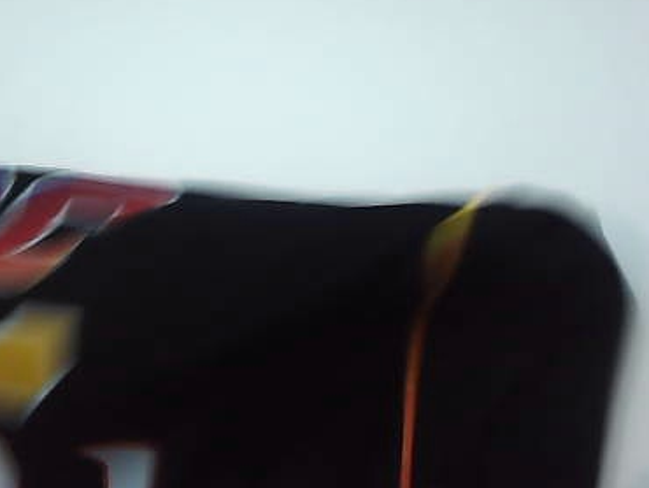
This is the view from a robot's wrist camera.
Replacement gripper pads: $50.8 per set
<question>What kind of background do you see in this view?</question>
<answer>It is a plain, pale, whitish background.</answer>
<question>Depth to point column 599, row 343, please. I need it in mm.</question>
<answer>224mm</answer>
<question>What is the true 3D distance from point column 413, row 222 to the spot at column 256, row 390, in mm?</question>
<answer>72mm</answer>
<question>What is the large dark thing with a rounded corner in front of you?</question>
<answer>It looks like a black item with colourful printed markings, but it is too blurry to say exactly what it is.</answer>
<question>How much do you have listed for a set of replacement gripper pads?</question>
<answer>$50.8 per set</answer>
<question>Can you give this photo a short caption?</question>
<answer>Blurry close-up of a printed black item</answer>
<question>The spot at column 256, row 390: less than 120mm from camera? Return a boolean.</question>
<answer>false</answer>
